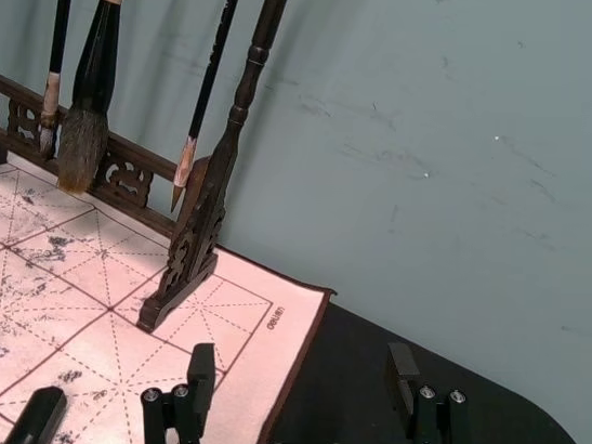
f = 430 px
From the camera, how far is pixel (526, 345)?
About 41 cm.
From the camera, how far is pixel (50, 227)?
About 37 cm.
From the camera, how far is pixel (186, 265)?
About 33 cm.
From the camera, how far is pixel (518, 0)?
About 33 cm.
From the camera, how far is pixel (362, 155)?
About 39 cm.
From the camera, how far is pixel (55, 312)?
About 29 cm.
